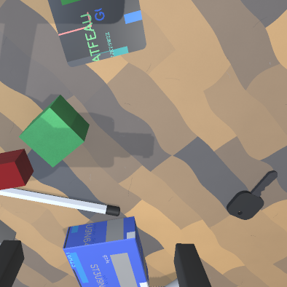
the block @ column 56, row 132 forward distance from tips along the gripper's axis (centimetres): 8
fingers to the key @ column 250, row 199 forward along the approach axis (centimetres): 11
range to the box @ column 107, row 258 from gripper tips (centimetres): 13
